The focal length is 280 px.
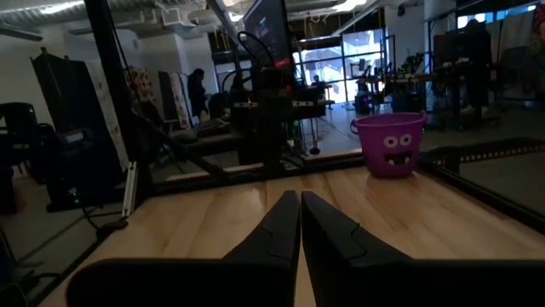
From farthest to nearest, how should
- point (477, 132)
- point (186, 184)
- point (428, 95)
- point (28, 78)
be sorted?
point (428, 95) > point (477, 132) > point (28, 78) > point (186, 184)

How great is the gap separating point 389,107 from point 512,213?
16.961ft

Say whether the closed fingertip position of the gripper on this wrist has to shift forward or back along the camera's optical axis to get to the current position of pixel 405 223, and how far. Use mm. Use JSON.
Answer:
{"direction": "forward", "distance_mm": 350}

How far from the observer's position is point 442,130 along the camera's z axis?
4340 mm

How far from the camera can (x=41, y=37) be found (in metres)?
3.767

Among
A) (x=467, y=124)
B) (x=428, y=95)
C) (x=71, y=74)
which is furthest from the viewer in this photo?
(x=428, y=95)

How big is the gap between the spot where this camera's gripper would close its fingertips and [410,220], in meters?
0.428

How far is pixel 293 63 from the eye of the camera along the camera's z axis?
1.117 m

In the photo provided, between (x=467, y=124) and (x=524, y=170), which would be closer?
(x=524, y=170)

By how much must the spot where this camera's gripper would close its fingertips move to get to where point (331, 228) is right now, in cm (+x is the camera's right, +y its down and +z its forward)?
(0.5, 0.1, -3.6)

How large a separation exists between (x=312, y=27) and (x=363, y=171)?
545.8cm

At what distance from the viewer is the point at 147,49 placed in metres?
5.218

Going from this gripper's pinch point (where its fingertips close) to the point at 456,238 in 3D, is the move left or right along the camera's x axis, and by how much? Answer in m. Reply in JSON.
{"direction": "right", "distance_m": 0.255}

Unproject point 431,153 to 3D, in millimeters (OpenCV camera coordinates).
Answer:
(383, -5, 674)

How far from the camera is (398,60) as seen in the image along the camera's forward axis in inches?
215.53

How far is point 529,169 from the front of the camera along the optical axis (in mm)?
2521

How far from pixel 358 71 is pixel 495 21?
233.8cm

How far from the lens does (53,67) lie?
289.9cm

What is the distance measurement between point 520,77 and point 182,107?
571.7 centimetres

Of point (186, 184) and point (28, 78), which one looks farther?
point (28, 78)

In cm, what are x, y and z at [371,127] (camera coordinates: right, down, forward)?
(21.8, -6.4, 62.3)

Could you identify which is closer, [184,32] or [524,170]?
[524,170]

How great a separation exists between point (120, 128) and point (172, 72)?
5112mm

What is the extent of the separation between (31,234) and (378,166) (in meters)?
3.372

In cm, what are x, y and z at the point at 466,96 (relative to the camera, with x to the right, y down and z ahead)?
(307.0, -94.7, 440.7)

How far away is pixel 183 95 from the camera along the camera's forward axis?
5232 millimetres

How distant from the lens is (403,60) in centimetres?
546.7
